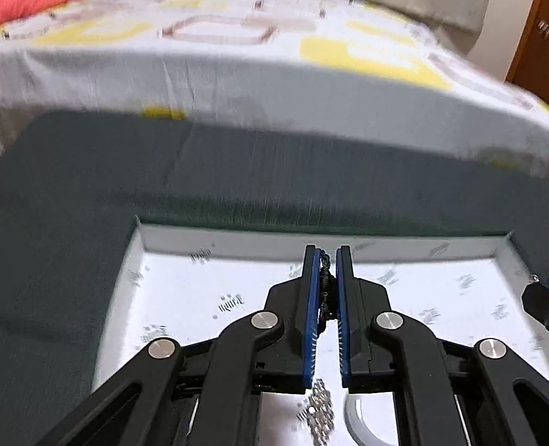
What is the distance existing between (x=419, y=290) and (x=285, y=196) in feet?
0.543

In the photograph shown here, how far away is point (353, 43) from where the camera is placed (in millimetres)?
564

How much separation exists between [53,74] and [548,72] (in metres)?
2.609

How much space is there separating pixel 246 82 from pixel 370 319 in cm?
42.3

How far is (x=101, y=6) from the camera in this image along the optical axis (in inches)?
29.64

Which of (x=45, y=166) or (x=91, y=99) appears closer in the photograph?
(x=45, y=166)

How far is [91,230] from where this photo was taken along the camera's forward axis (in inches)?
10.09

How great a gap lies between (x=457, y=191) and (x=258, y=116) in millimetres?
294

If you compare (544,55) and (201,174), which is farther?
(544,55)

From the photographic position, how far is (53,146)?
35.4cm

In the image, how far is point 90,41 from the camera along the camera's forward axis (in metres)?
0.455

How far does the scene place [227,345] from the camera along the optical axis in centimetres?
7.4

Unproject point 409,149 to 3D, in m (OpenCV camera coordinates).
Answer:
(0.200, -0.107, 0.451)

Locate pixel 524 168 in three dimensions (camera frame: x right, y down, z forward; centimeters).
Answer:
(44.7, -8.6, 46.4)

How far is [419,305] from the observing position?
0.236 metres

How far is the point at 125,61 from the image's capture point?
434mm
